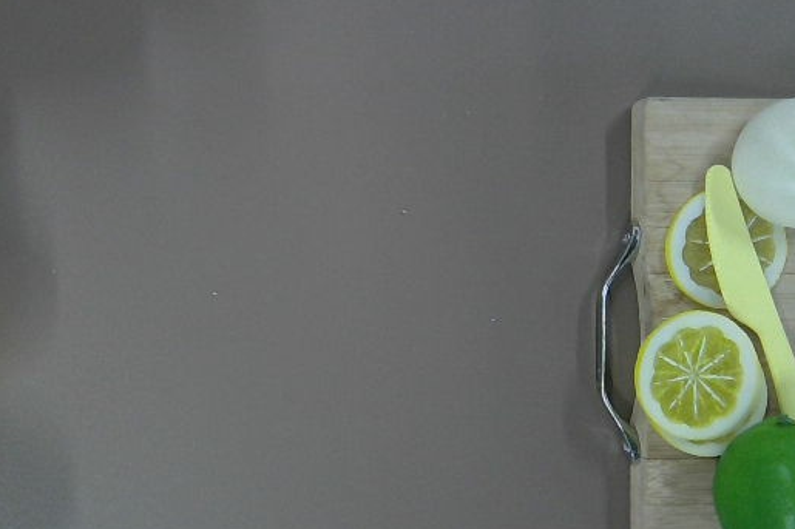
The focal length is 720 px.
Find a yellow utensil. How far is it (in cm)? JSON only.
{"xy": [747, 295], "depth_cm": 33.8}
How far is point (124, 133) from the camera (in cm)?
35.1
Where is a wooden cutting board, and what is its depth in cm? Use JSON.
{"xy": [683, 136], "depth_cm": 34.5}
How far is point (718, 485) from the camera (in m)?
0.327
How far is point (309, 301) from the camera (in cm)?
35.5
